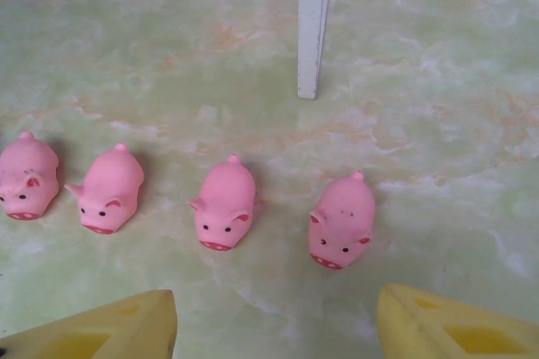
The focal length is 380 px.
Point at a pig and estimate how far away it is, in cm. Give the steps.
Location: (107, 195)
Edges: (80, 217), (139, 165)
Apparent size = sqrt((139 - 80)^2 + (217 - 165)^2) = 79 px
Physical size: about 4.2 cm
Distance = focal length * physical size / apparent size = 380 * 4.2 / 79 = 20.2 cm
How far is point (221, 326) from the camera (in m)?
0.190
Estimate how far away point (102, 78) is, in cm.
27.1
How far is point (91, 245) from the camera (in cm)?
21.3
